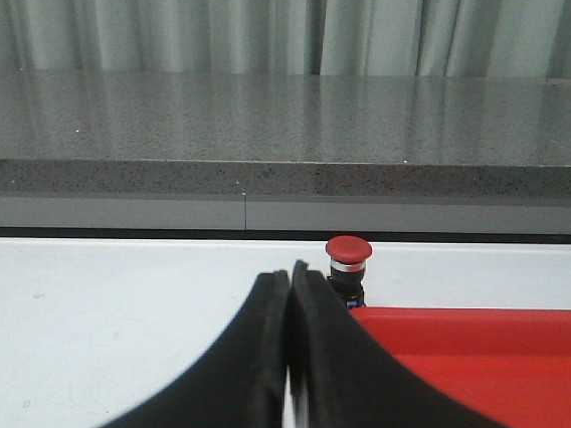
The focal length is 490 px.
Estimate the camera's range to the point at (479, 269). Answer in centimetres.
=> 52.1
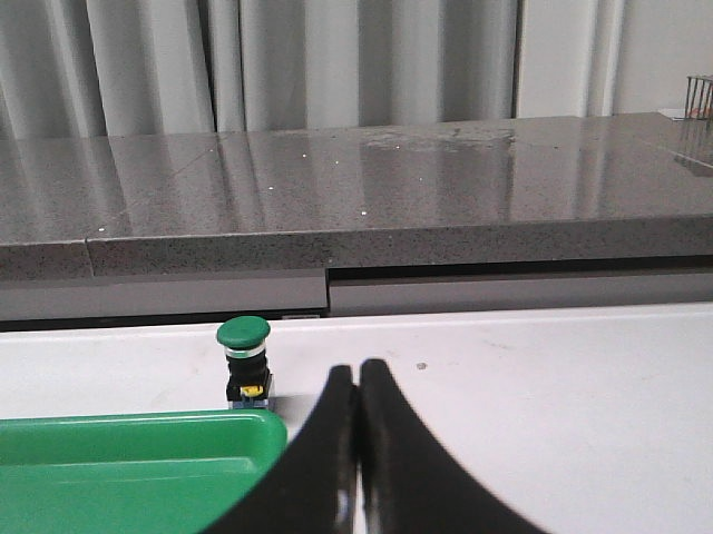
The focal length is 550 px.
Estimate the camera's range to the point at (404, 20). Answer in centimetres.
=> 109.3
